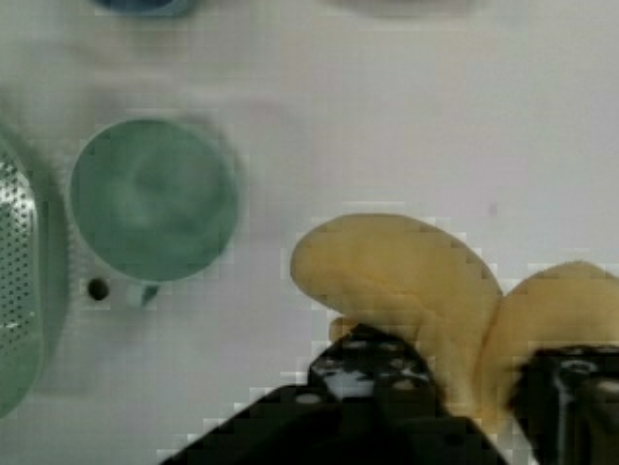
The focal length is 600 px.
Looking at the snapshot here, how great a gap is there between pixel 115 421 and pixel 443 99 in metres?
0.372

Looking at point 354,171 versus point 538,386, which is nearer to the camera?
point 538,386

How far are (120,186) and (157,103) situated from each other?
0.243 ft

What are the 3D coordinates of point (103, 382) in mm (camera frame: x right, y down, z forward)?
(-165, 120, 486)

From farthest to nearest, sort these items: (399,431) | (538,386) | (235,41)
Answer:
(235,41), (538,386), (399,431)

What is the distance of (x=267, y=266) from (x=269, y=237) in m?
0.024

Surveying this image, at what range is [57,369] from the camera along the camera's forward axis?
491 millimetres

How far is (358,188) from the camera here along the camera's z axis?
0.497m

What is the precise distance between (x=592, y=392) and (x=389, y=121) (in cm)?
39.9

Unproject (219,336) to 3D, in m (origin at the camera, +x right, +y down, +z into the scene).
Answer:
(-0.073, 0.084, 0.486)

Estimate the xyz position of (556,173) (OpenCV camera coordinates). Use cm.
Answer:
(20.4, -4.9, 48.9)

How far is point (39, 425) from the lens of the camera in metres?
0.488

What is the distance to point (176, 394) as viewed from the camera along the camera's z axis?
0.482 meters

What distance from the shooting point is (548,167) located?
489 mm

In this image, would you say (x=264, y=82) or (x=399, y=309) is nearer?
(x=399, y=309)

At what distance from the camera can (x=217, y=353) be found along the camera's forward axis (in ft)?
1.588

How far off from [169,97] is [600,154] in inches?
14.11

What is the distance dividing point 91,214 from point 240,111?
14.5 centimetres

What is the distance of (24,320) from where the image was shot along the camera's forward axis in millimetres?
482

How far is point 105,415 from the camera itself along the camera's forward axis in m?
0.484

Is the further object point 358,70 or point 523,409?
point 358,70

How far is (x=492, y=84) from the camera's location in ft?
1.610

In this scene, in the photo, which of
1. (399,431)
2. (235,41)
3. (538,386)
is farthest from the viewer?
(235,41)
